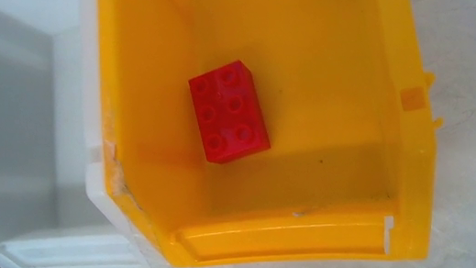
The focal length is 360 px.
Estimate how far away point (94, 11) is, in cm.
15.8
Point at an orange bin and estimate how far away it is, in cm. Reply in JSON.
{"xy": [314, 14], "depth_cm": 19.9}
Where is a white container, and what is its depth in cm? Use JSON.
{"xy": [20, 162], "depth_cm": 23.7}
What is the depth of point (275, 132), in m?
0.20
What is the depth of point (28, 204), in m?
0.24
